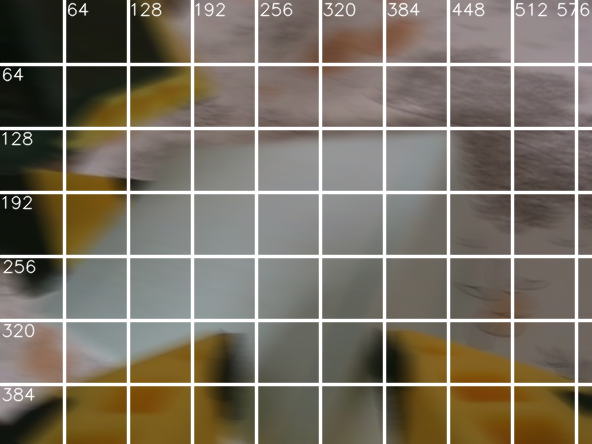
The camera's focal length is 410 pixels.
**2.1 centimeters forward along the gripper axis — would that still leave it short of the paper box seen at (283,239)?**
Yes.

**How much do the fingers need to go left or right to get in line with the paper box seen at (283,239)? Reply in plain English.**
For the fingers to line up with the paper box seen at (283,239), the hand should shift 0.8 centimeters left.

